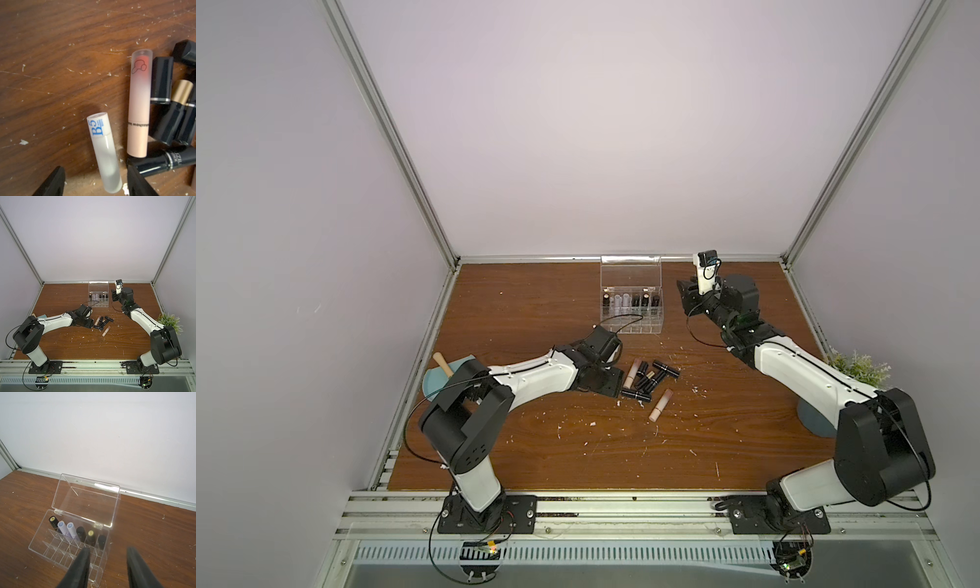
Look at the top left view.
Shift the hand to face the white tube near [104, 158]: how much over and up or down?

Right 0.9 cm, up 0.7 cm.

